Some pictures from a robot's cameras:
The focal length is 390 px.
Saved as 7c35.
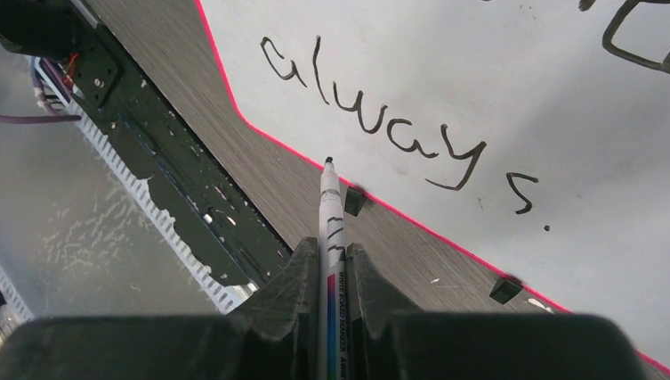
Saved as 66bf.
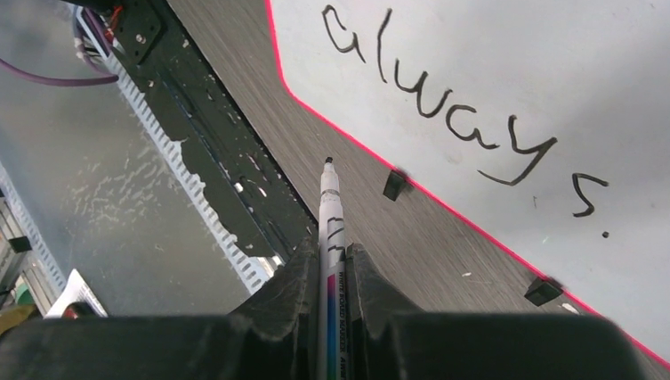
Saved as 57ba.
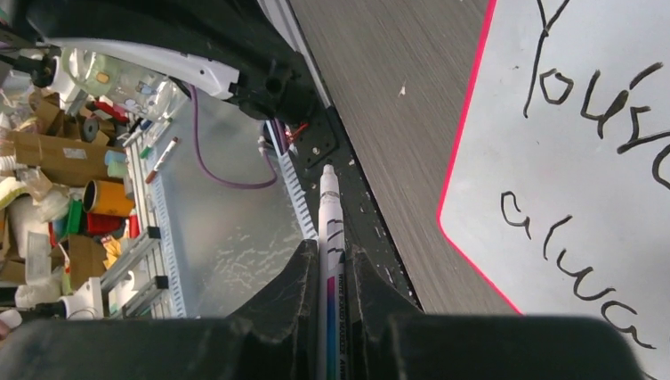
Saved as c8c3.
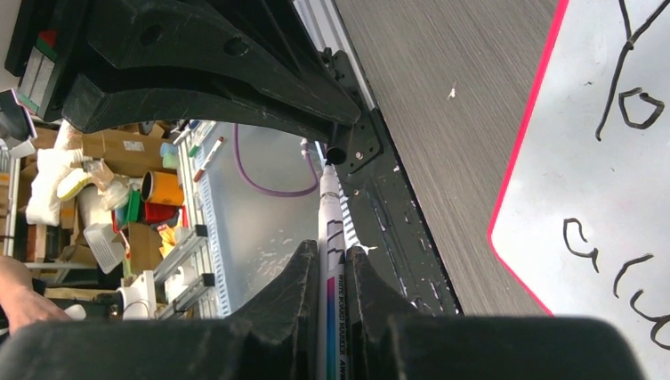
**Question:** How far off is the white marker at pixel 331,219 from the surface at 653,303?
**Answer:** 22.4cm

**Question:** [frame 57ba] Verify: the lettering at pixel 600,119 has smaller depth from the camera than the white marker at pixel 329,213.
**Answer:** nope

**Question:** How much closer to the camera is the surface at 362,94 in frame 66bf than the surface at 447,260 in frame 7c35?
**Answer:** 4.8cm

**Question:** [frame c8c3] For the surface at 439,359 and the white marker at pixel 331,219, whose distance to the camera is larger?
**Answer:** the white marker at pixel 331,219

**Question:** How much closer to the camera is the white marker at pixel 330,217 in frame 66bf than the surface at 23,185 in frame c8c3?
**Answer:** 304.1cm

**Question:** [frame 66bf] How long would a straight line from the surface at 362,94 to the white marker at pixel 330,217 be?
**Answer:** 16.0cm

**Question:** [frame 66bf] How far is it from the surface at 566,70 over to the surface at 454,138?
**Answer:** 8.7cm

